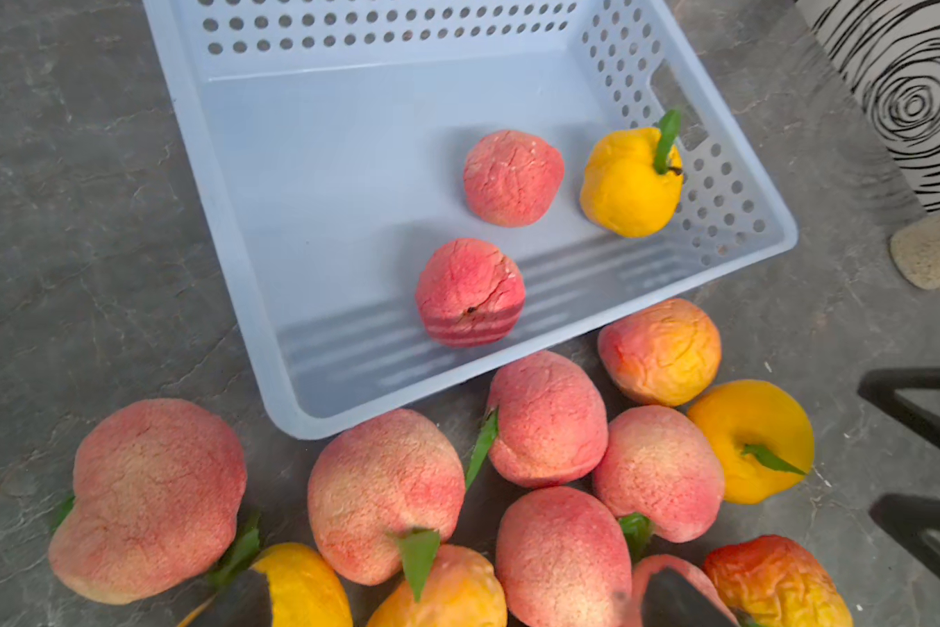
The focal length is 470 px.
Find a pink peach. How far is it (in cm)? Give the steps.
Pixel: (549, 446)
Edge pixels: (498, 420), (605, 416)
Size in pixels = √((605 - 498)² + (420 - 416)²) = 107 px
Physical size ≈ 5.6 cm
Distance from the camera = focal length · physical size / size in pixels = 470 · 5.6 / 107 = 24.6 cm
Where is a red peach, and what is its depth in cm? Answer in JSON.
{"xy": [146, 530], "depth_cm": 17.5}
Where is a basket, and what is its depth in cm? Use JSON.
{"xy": [350, 55], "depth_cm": 33.6}
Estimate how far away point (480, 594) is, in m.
0.201
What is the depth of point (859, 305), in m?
0.434
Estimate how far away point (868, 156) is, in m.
0.522
